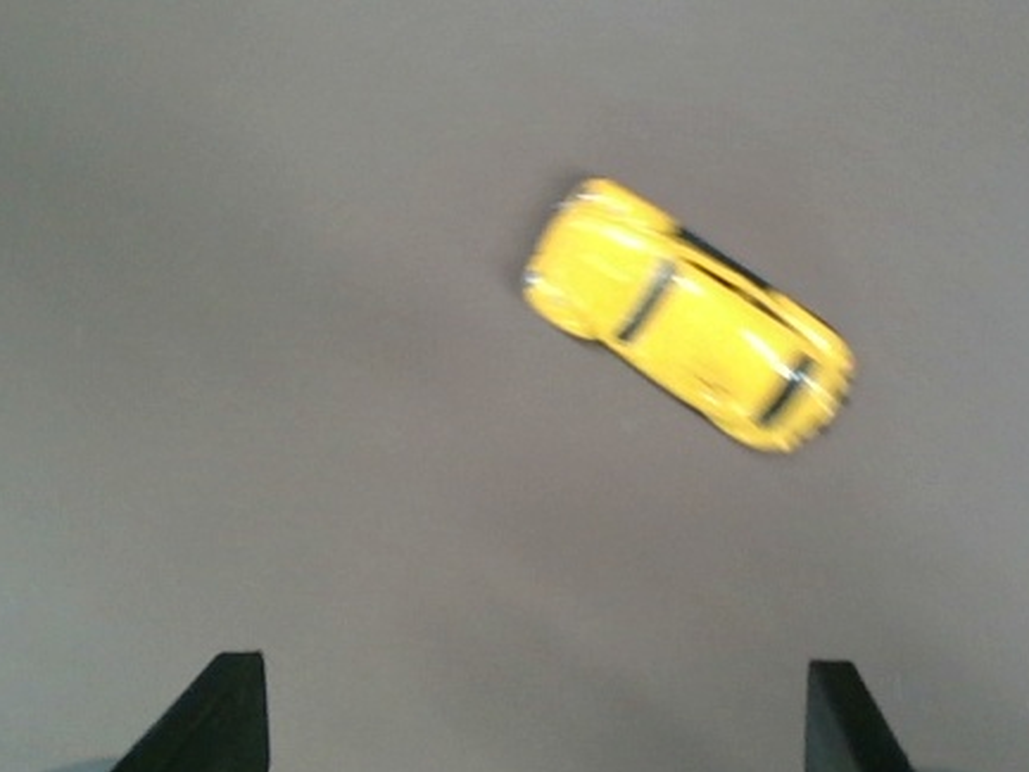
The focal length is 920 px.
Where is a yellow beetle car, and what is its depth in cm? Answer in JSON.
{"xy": [623, 279], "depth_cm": 26.7}
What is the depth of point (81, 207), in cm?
31.0
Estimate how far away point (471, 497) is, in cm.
31.6
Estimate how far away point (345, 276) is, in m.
0.306
